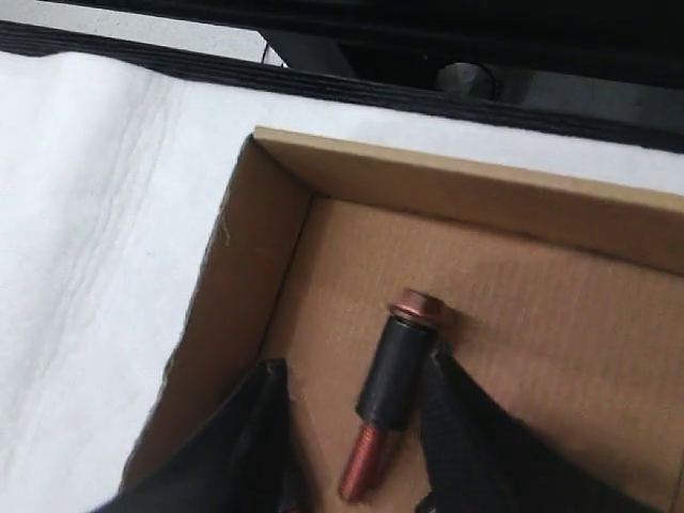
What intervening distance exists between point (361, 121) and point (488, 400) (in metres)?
0.170

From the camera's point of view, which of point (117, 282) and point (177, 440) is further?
point (117, 282)

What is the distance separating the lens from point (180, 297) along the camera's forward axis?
0.824 feet

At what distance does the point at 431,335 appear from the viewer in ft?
0.628

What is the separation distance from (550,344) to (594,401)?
22 mm

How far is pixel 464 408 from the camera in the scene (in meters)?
0.092

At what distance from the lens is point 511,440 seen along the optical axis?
8.3 centimetres

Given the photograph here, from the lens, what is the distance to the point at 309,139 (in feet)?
0.558

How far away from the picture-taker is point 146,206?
0.900 feet

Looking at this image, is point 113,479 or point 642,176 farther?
point 113,479

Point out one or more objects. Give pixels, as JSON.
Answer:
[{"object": "cardboard box", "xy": [449, 176]}]

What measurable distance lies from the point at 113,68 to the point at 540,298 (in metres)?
0.266

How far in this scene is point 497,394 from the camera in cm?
18.7

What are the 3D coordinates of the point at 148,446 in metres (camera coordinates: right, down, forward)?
(-0.065, 0.069, 0.173)

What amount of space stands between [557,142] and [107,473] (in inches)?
9.47

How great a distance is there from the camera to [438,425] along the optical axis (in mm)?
104

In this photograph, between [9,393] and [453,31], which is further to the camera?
[9,393]

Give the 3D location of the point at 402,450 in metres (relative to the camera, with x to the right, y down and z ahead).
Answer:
(0.020, 0.080, 0.195)
